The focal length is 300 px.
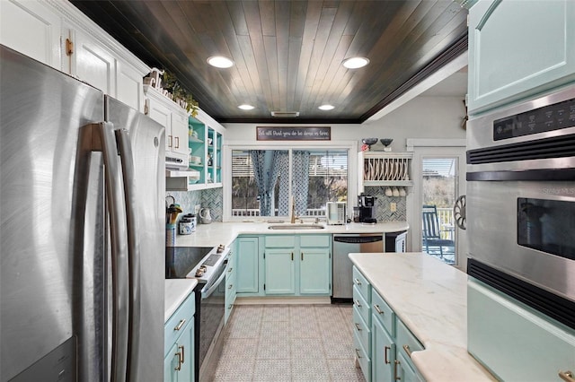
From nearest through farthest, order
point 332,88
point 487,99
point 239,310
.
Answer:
point 487,99, point 332,88, point 239,310

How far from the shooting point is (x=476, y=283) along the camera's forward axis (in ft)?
3.27

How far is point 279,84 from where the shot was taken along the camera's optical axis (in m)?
2.86

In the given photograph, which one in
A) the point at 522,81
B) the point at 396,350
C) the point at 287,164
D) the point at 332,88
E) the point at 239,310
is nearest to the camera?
the point at 522,81

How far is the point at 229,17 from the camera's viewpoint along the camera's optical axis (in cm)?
168

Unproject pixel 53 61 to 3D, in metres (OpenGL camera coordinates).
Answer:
(-0.90, 0.50, -1.16)

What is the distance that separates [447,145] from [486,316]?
4.10 meters

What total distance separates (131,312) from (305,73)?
2.33 m

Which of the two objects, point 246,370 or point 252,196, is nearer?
point 246,370

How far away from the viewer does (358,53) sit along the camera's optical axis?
2.16 meters

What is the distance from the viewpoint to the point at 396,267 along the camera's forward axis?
7.04 feet

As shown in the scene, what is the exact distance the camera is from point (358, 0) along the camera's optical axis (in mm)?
1524

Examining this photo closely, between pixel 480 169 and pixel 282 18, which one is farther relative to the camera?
pixel 282 18

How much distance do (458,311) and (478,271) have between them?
61 centimetres

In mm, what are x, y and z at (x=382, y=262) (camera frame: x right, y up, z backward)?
(719, -542, -2287)

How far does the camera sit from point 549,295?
2.31 feet

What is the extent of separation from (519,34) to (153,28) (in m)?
1.83

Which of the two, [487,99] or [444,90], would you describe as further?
[444,90]

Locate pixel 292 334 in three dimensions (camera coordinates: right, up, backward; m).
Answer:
(0.05, -1.45, -3.03)

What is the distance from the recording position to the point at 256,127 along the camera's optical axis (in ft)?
14.8

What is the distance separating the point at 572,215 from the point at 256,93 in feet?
9.49

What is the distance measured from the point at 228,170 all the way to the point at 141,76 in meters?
2.68

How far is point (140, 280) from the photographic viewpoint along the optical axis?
740 millimetres
